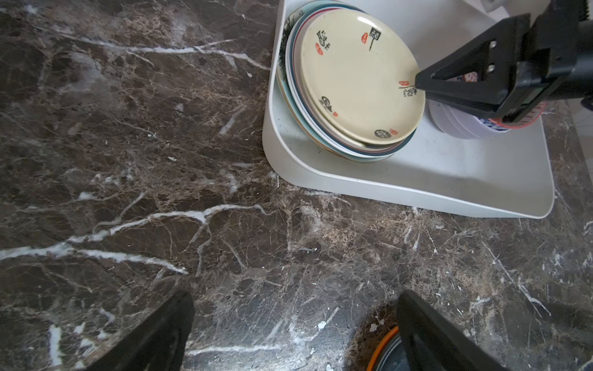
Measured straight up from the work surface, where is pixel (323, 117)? Around 1.7in
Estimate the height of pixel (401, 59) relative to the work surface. Around 2.0in
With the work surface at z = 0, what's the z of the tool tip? Around 4.6in
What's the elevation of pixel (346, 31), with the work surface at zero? Around 1.7in
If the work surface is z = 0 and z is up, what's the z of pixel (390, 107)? Around 1.7in
